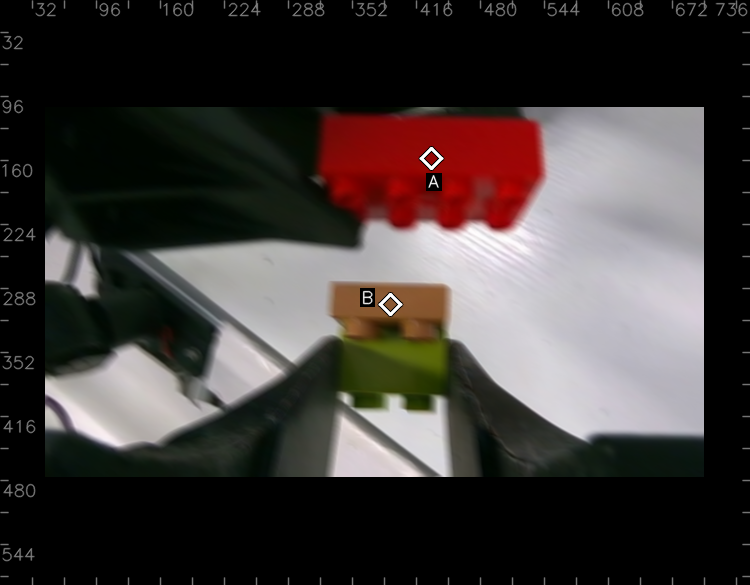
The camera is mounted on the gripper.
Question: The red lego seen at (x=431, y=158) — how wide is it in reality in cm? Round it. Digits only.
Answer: 3

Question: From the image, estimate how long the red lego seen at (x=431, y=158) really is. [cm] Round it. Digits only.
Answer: 6

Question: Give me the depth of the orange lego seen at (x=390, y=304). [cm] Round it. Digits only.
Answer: 13

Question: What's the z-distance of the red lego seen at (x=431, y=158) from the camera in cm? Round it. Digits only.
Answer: 13

